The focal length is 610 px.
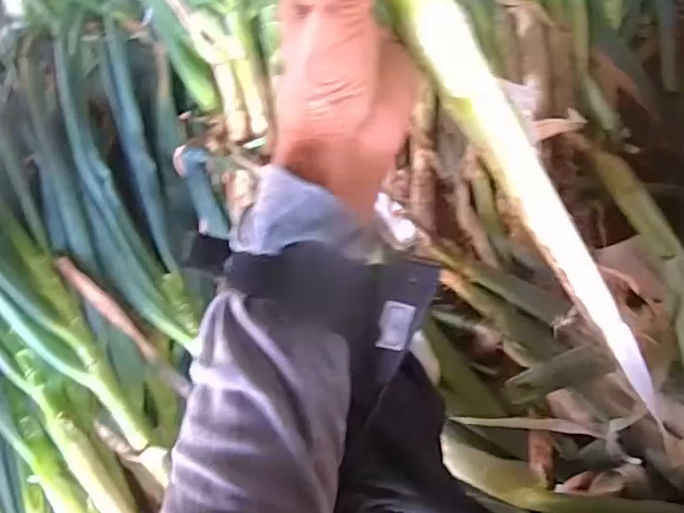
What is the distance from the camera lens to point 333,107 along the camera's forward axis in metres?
0.290

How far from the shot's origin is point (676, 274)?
602 millimetres

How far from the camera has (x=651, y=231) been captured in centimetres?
63.9

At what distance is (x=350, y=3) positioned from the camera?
277mm

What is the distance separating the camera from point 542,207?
0.383 meters

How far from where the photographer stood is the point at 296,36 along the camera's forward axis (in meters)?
0.292

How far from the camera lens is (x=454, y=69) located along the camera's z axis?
325 mm

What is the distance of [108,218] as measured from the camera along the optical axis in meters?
0.783

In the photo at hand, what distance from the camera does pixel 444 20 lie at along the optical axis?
0.306 metres
